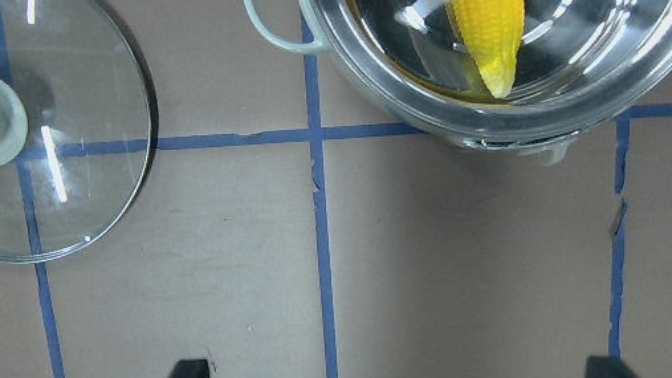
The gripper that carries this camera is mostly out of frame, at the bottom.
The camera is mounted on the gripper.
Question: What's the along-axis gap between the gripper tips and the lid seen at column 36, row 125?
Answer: 347 millimeters.

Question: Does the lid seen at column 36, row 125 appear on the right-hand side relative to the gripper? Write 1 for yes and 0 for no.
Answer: 0

